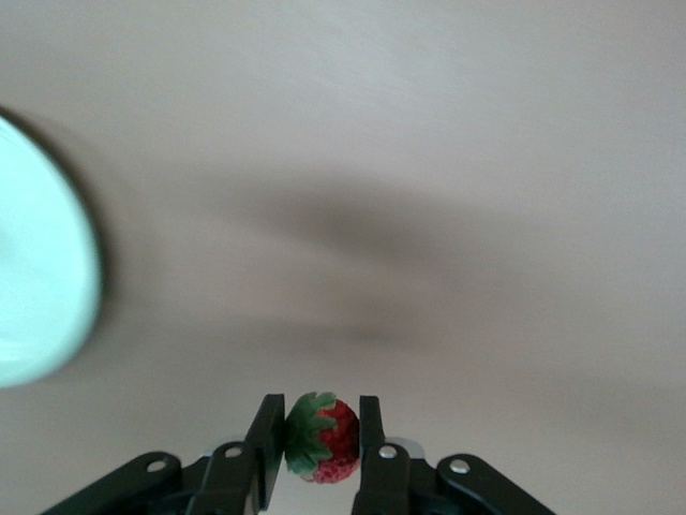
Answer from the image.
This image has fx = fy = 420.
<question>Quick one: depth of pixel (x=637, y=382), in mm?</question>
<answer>292</answer>
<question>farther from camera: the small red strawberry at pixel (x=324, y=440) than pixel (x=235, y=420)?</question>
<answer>no</answer>
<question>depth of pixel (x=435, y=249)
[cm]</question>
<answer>26.9</answer>
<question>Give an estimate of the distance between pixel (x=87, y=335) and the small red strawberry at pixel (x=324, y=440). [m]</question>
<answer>0.241</answer>
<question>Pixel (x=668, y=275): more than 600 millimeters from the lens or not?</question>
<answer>no</answer>
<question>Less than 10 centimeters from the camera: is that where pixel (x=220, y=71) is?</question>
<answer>no</answer>
